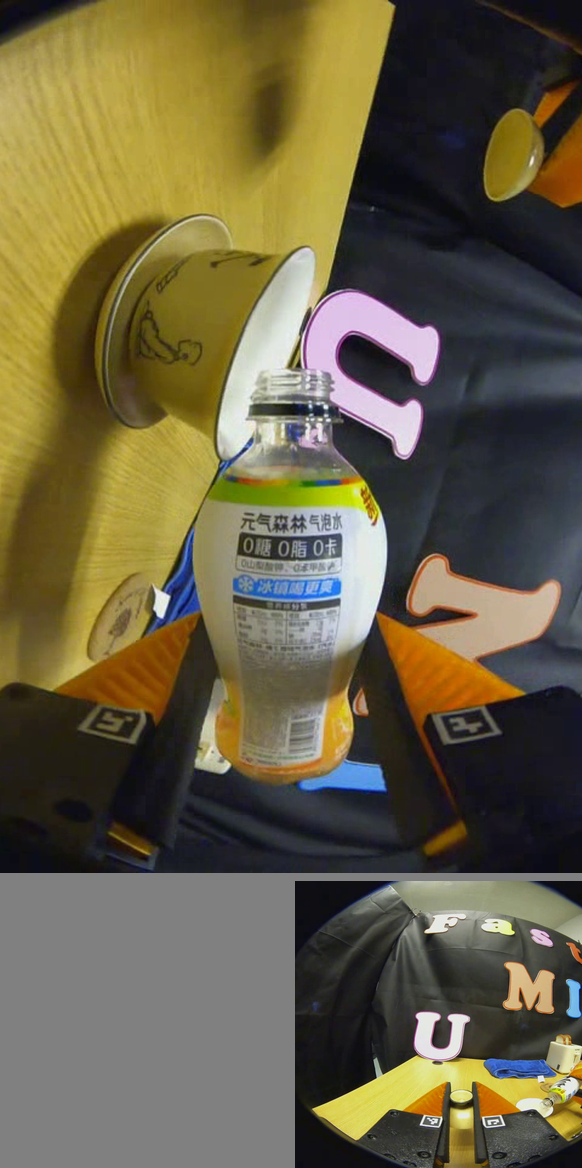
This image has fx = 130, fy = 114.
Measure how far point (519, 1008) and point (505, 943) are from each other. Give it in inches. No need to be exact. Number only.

20

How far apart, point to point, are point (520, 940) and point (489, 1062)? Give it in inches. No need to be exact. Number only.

35

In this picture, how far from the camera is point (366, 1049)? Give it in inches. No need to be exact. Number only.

26

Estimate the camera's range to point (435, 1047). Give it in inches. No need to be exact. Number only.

29

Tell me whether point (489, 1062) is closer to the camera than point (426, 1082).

nope

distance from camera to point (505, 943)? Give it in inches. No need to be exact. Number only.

23

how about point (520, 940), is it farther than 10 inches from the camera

yep

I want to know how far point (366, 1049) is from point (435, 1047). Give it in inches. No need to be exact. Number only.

16

